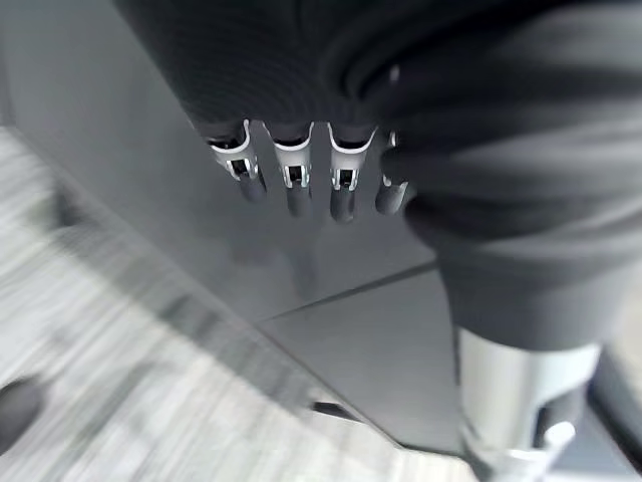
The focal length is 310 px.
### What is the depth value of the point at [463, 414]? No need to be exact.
0.11 m

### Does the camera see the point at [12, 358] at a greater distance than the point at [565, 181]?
yes

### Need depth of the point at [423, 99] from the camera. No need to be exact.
0.07 m

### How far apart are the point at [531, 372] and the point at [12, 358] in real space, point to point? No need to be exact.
0.68 m

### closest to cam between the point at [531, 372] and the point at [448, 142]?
the point at [448, 142]

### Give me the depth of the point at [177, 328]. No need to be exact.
0.64 m

